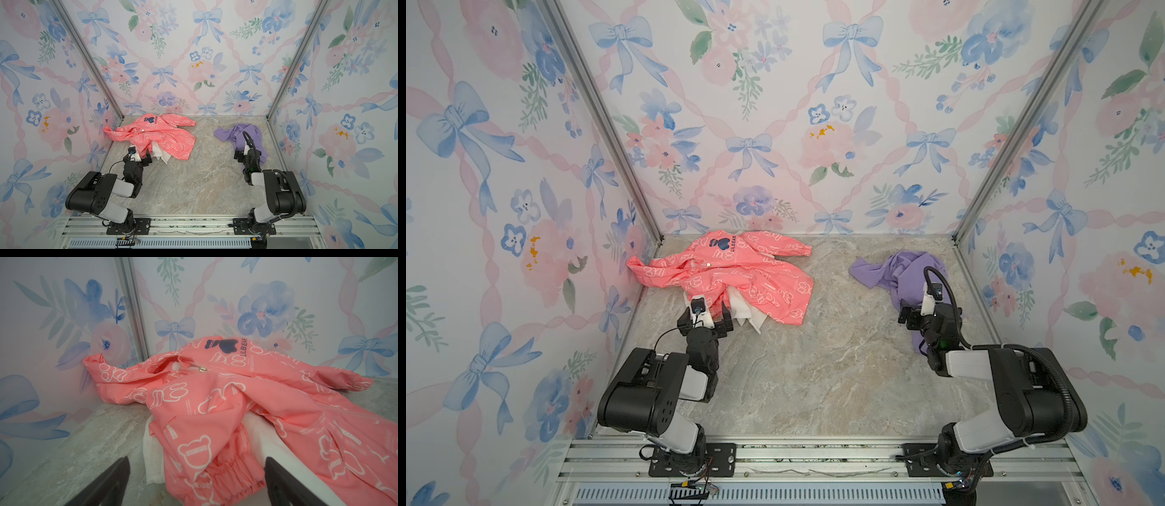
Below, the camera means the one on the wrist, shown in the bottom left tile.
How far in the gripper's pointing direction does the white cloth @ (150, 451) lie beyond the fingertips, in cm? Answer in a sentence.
Along where the gripper points, the separation between its tips and the white cloth @ (150, 451) is 7.4cm.
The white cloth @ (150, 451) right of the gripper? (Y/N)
N
